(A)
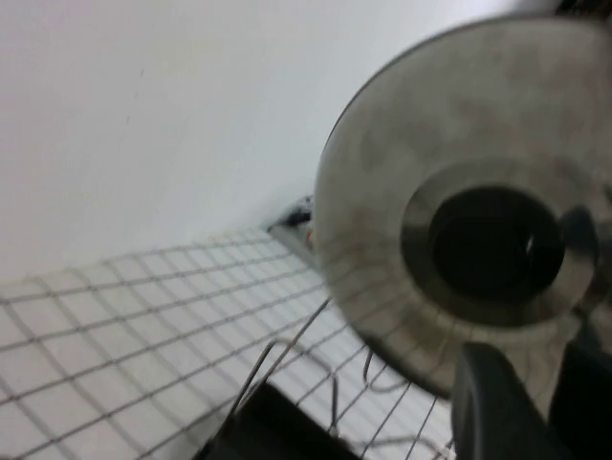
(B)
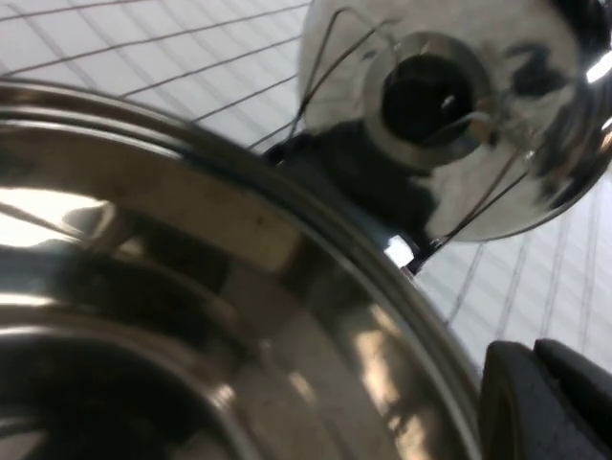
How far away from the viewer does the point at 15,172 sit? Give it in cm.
20.2 cm
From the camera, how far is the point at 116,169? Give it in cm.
21.7 cm
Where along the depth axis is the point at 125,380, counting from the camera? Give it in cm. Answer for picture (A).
49.1 cm
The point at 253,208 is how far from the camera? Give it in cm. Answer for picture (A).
80.4 cm
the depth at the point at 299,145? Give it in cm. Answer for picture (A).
78.9 cm
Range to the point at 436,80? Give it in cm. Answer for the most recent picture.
32.6 cm
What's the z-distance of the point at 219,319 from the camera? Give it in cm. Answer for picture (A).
66.0 cm
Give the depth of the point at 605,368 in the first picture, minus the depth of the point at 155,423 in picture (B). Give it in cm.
-15.0 cm
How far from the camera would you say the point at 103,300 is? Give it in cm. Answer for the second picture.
23.9 cm
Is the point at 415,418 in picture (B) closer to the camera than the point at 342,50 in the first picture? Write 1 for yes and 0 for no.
1
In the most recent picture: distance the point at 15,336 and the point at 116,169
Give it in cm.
8.0 cm
